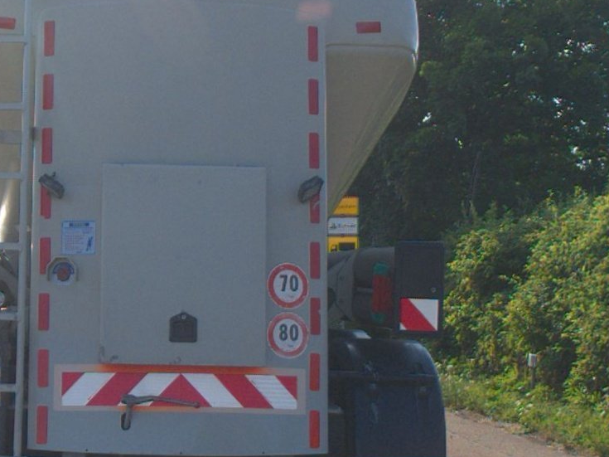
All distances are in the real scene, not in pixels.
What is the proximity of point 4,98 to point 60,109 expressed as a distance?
1.78ft

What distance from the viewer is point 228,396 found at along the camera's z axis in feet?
19.1

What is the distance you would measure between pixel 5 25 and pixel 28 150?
0.66 m

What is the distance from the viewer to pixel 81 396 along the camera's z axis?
5.76m

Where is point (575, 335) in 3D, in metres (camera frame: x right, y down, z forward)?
(2.95, 1.12, 15.22)

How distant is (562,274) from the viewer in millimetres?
16074

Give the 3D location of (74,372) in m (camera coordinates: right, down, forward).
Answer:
(-1.01, 0.61, 5.83)

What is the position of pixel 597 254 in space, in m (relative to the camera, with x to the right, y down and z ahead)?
(3.11, 0.27, 14.93)

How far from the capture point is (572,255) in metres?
15.2

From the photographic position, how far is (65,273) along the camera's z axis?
5892 mm

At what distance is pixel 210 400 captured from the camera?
5.85 metres

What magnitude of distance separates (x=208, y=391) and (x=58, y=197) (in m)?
1.08

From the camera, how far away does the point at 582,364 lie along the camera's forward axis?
1351 cm

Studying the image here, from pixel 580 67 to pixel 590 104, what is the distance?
0.65m

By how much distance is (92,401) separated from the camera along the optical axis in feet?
18.9

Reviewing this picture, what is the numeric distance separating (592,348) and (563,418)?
891mm

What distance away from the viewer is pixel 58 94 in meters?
6.00
